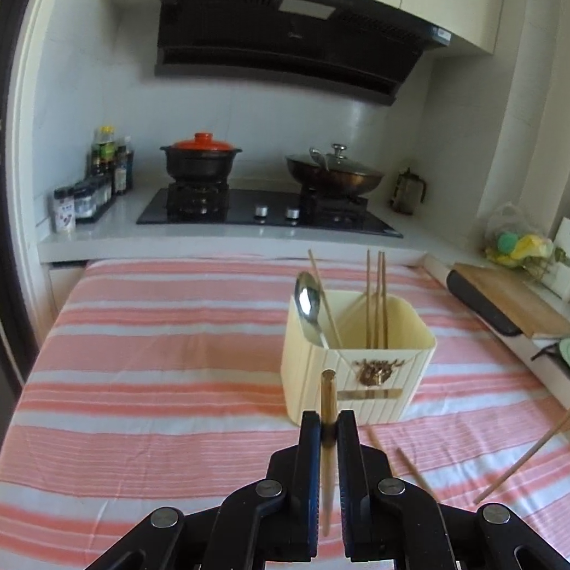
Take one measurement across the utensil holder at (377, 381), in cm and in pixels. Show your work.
Physical size ≈ 17.2 cm
Edge pixels: (358, 292), (359, 424)
Size in the image = sqrt((359 - 358)^2 + (424 - 292)^2) = 132 px
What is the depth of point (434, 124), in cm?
111.4
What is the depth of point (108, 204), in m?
0.806
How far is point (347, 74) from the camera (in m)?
0.927
